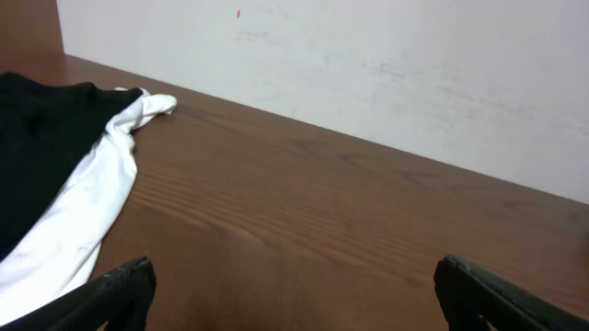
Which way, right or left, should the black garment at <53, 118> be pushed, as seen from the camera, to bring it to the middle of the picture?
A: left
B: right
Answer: B
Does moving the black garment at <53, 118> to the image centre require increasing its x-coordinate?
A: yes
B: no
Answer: A
